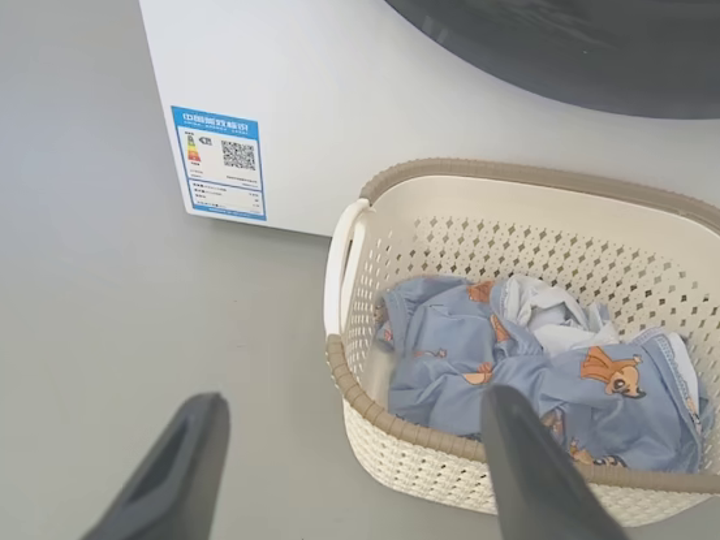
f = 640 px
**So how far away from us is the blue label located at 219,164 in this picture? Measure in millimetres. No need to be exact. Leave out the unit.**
503

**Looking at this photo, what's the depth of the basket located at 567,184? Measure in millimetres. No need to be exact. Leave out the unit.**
457

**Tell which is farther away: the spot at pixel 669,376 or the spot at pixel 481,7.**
spot at pixel 669,376

